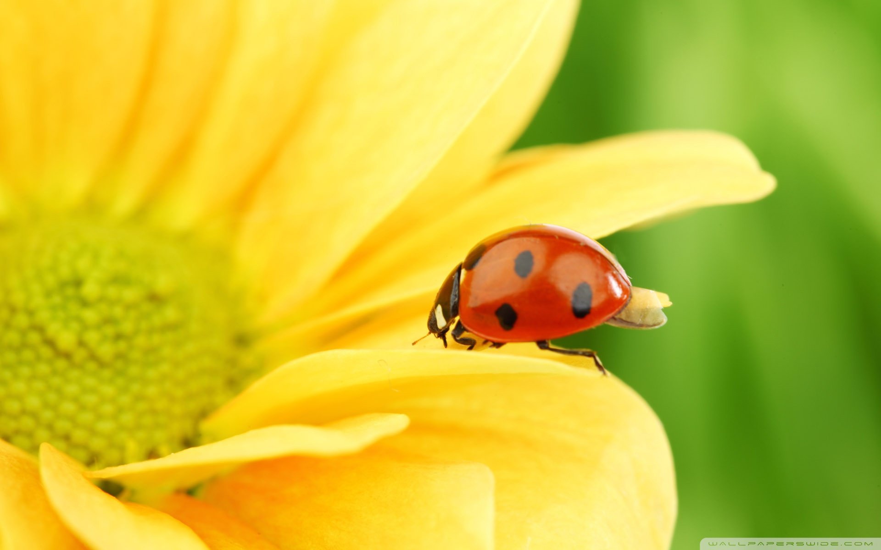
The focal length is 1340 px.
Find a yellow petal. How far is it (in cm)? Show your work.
Position in the image: (563, 201)
Opposite edges: (313, 304), (746, 149)
Apparent size = √((746 - 313)² + (304 - 149)²) = 460 px
Actual size ≈ 1.7 cm
Distance = focal length × actual size / apparent size = 1340 × 1.7 / 460 = 5.0 cm
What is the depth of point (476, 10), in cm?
4.7
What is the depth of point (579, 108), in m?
0.060
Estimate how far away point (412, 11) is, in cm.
4.9
